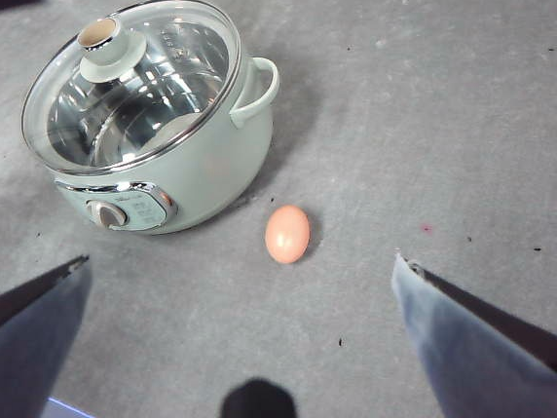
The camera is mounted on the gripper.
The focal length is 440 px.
Seen from the camera, does reaching the lid from its right put the hand between the egg located at x=287, y=233 and the lid? Answer: Yes
Rotate this image 180 degrees: would the egg located at x=287, y=233 then appear higher than the lid? Answer: Yes
If paper is unrolled rightward across the image from beyond both, which of the lid or the egg located at x=287, y=233 vanishes under it first? Answer: The lid
Suppose the photo is turned upside down. Does the lid end up nearer the top than the egg located at x=287, y=233? Answer: No
